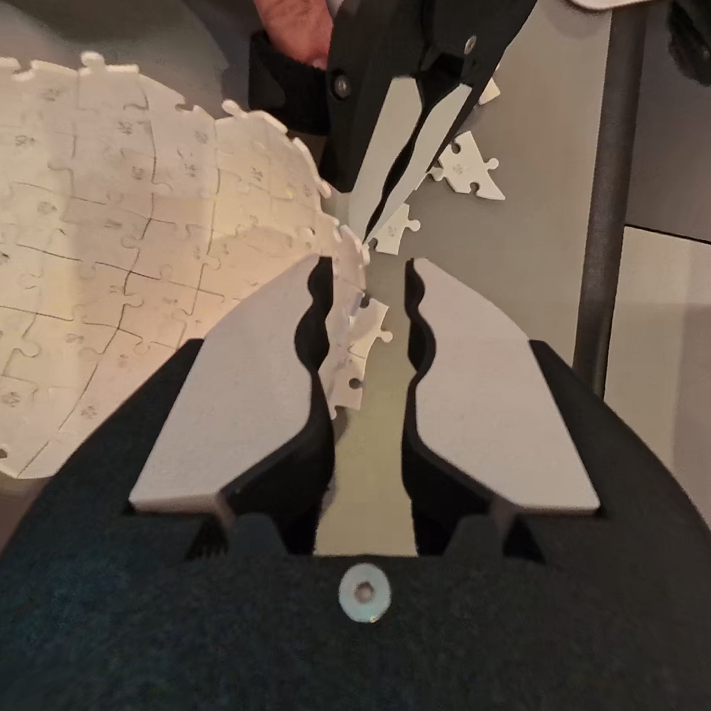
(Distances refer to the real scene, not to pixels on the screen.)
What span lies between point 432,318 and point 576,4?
24.9 cm

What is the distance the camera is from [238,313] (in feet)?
0.331

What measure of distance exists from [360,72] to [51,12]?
0.165 meters

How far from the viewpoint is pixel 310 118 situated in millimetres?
132

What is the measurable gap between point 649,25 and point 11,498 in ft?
1.347

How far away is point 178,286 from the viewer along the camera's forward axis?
0.180 metres

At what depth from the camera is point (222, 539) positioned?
0.227 feet

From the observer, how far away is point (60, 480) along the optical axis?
69 millimetres

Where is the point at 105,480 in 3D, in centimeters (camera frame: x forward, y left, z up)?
(6.9, 3.7, -1.8)

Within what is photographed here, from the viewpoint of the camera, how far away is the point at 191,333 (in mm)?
189

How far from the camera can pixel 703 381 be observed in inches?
10.13

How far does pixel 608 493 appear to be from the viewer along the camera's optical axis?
2.60 inches

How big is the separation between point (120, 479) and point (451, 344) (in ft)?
0.212

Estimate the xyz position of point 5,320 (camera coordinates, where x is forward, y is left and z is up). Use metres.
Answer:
(0.143, 0.114, 0.013)

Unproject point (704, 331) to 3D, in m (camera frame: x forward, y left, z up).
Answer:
(0.254, -0.214, 0.017)

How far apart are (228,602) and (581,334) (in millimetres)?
237

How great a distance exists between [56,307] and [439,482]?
0.150 meters

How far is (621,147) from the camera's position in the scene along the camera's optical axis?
22.9cm
